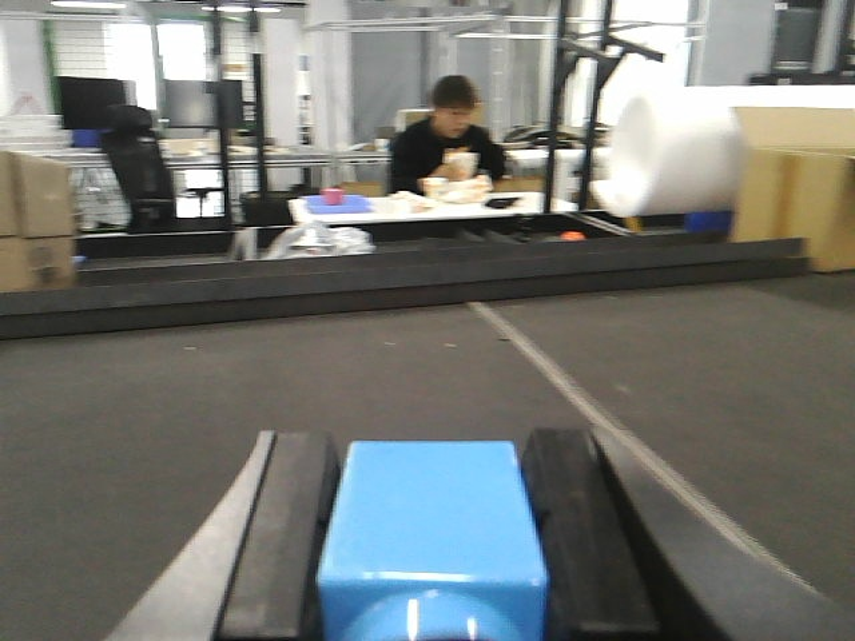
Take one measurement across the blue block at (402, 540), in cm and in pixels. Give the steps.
True size ≈ 2.7 cm
Edges: (325, 540), (539, 540)
Size in pixels = 539 - 325 = 214 px
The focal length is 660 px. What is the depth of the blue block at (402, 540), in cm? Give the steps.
Distance from the camera = focal length * true size / size in pixels = 660 * 2.7 / 214 = 8.3 cm
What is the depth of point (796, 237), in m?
1.366
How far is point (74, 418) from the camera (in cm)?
76.7
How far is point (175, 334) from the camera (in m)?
1.028
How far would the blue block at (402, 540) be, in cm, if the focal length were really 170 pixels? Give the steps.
Distance from the camera = focal length * true size / size in pixels = 170 * 2.7 / 214 = 2.1 cm
